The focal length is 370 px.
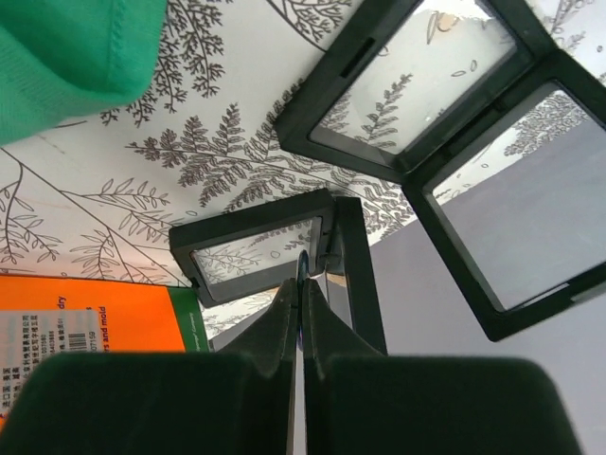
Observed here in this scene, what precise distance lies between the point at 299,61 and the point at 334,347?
76 millimetres

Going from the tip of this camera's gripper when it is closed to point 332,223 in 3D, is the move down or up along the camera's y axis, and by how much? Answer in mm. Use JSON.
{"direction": "up", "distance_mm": 23}

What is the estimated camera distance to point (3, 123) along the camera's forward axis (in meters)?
0.08

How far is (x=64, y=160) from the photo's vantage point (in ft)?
0.34

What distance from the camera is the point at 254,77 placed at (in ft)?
0.34

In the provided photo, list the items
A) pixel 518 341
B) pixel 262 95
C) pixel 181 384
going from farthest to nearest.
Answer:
pixel 518 341
pixel 262 95
pixel 181 384

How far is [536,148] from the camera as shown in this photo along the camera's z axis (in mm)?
194

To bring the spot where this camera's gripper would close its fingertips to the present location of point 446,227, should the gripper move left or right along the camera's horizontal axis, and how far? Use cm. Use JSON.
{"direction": "right", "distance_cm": 5.6}

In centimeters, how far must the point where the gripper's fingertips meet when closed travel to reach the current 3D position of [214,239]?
3.8

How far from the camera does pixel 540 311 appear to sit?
0.11m

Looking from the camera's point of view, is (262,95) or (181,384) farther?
(262,95)

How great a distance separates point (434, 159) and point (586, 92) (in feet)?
0.17

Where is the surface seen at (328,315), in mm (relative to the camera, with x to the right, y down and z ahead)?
(7, 22, 100)

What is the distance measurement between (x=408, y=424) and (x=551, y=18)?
14.4cm

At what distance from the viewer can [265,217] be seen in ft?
0.51

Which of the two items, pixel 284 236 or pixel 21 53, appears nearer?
pixel 21 53

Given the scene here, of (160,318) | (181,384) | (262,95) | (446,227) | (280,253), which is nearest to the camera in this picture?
(181,384)

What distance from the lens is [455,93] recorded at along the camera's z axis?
0.445ft

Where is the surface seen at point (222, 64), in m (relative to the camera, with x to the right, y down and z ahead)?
(-0.021, -0.043, 0.096)

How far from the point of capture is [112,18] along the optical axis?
76 millimetres

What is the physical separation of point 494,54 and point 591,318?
164 mm

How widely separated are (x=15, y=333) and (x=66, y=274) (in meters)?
0.03

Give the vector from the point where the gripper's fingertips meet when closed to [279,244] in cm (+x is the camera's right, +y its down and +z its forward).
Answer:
(-1.0, -1.3, 3.5)

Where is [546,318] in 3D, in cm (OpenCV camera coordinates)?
(7.5, 2.7, 11.3)

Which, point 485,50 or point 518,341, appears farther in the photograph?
point 518,341

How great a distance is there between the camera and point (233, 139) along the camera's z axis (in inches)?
4.71

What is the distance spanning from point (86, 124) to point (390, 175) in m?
0.11
